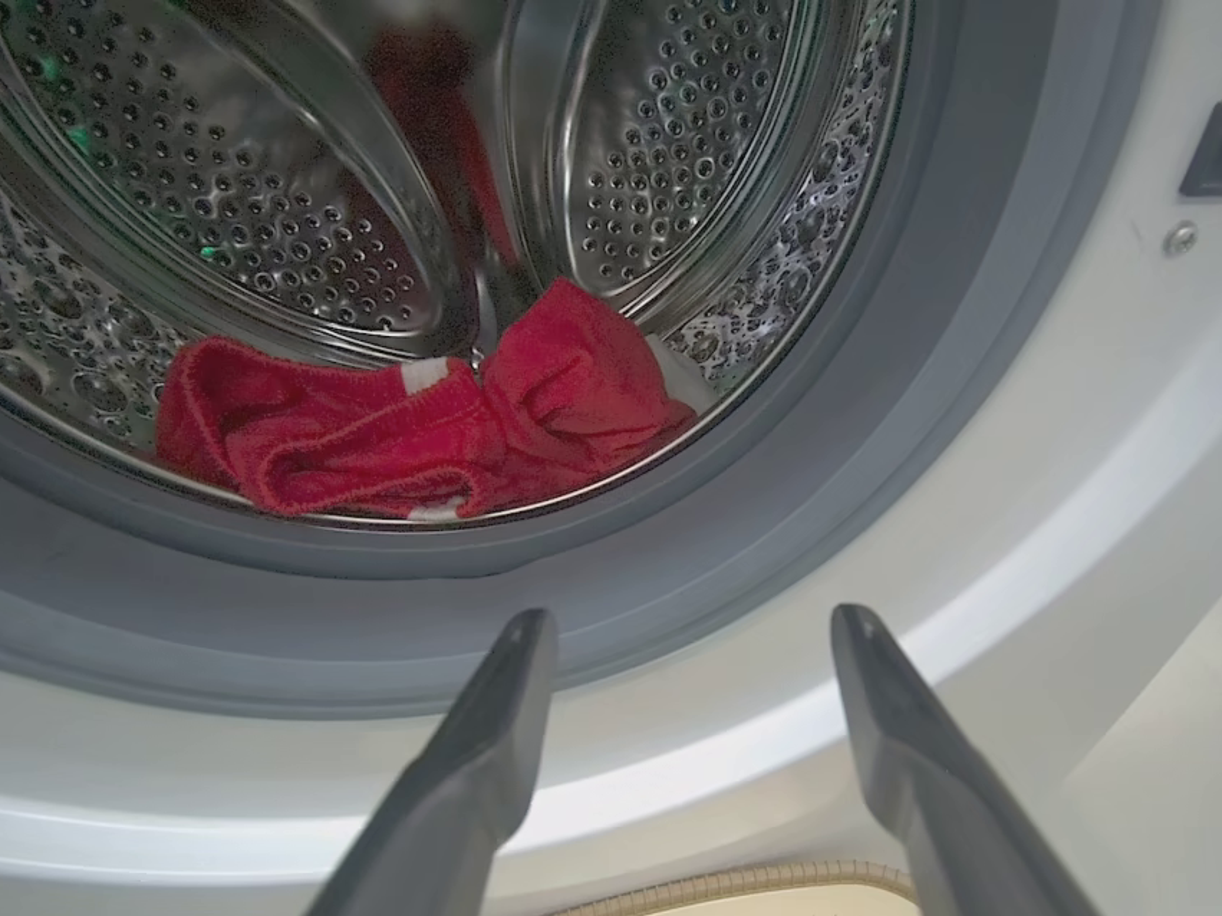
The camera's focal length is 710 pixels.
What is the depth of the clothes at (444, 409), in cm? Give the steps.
Physical size ≈ 17.8 cm
Edges: (160, 458), (661, 373)
Size in pixels = √((661 − 160)² + (458 − 373)²) = 508 px
Distance = focal length × physical size / size in pixels = 710 × 17.8 / 508 = 24.9 cm
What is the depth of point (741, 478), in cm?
21.9
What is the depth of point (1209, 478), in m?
0.208
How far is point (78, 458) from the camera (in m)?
0.208
